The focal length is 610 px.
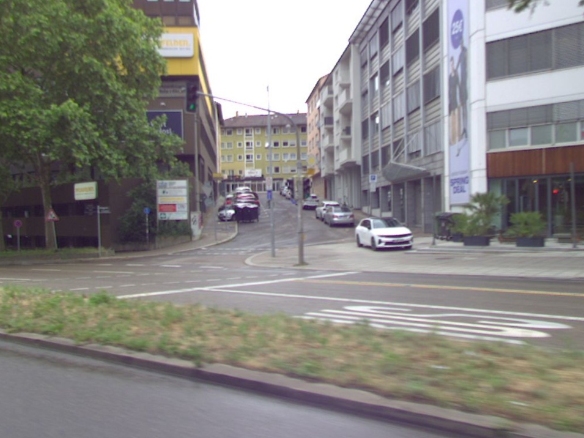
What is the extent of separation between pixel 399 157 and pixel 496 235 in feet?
62.8

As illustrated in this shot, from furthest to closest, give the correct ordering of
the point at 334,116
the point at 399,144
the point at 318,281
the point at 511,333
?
the point at 334,116 → the point at 399,144 → the point at 318,281 → the point at 511,333

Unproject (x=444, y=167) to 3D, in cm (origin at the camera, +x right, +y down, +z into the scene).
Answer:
(869, -287, 3490)

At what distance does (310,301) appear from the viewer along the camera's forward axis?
40.4ft

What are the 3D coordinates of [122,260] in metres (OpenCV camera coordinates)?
(-9.92, 2.41, 35.79)

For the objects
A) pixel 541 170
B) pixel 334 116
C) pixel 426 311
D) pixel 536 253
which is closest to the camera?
pixel 426 311

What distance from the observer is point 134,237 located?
45.1 metres

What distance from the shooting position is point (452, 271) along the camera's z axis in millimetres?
18935

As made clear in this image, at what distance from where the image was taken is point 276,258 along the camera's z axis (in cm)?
2871

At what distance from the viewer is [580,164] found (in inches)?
1052

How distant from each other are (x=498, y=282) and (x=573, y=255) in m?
6.81

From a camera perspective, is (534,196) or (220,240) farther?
(220,240)

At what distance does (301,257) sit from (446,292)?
14.4 m

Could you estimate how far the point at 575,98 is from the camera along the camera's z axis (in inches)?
1057

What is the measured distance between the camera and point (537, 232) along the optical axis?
23.0 meters

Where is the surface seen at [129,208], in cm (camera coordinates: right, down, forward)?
(-1137, -72, 4288)

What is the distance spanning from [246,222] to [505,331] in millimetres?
45820

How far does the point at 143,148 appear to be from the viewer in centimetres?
3862

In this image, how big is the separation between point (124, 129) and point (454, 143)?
69.3ft

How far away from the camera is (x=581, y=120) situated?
26.7m

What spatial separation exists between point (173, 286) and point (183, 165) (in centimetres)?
3868

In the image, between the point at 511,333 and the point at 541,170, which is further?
the point at 541,170

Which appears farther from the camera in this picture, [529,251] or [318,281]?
[529,251]
